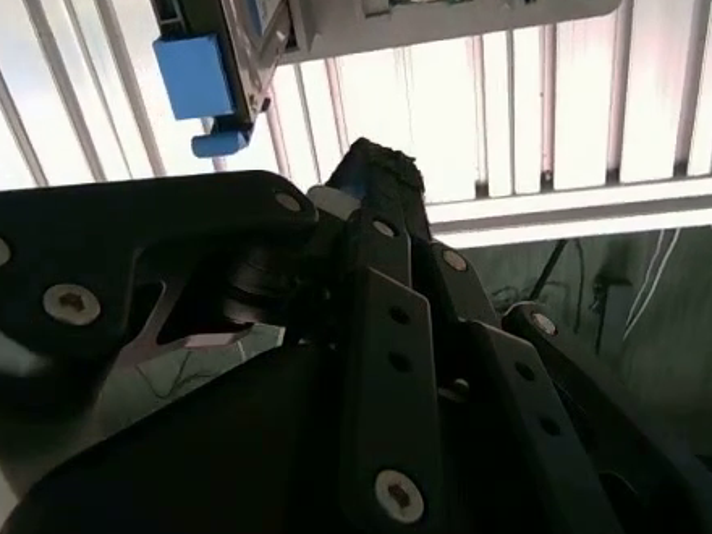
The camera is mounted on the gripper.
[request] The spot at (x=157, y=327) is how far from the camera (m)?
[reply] 0.097 m
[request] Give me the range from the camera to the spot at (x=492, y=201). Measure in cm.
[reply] 40.8 cm
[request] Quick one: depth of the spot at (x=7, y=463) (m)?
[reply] 0.064 m
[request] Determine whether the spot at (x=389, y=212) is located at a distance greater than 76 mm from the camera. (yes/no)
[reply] yes
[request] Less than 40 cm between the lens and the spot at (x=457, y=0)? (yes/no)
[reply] yes
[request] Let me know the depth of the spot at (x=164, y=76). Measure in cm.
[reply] 20.0 cm
